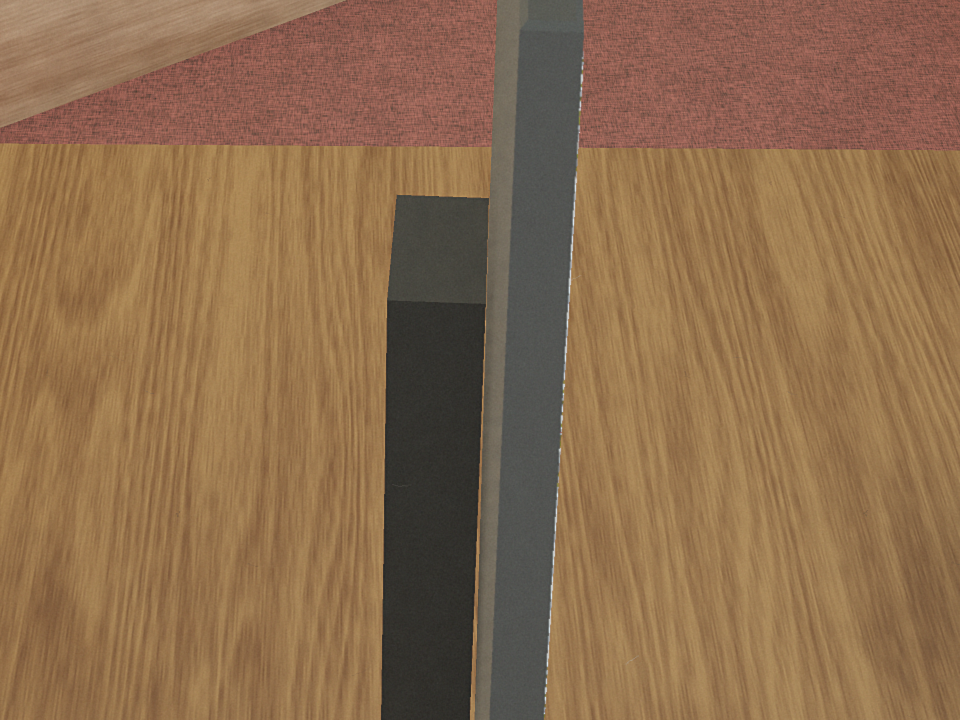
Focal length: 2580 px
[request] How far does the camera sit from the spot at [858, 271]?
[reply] ~122.4 centimeters
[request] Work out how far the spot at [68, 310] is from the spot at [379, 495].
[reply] ~20.1 centimeters
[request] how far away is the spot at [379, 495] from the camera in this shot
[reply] ~105.9 centimeters
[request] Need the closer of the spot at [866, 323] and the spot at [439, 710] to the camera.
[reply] the spot at [439, 710]
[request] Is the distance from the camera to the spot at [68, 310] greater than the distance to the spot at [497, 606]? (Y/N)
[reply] Y
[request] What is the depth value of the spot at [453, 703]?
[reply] ~72.2 centimeters
